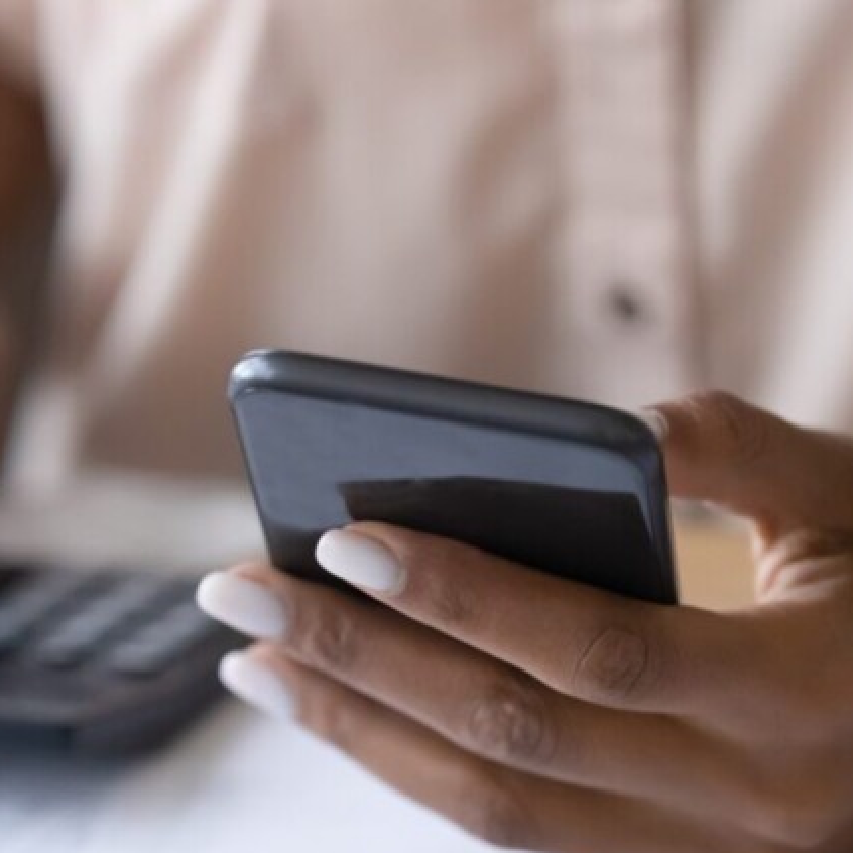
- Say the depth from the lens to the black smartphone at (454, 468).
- 50.7 centimetres
